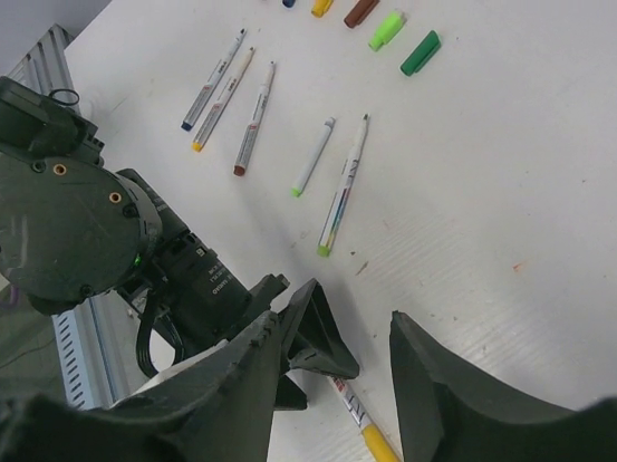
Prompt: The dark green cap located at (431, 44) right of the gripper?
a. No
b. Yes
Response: b

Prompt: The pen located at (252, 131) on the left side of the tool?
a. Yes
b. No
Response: a

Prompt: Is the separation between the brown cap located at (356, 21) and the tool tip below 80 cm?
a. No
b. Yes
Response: b

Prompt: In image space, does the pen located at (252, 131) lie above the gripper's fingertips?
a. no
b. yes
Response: b

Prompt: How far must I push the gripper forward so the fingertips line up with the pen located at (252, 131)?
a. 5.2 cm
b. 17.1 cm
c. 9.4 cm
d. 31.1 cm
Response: d

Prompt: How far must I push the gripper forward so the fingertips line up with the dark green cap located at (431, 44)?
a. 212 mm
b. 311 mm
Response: b

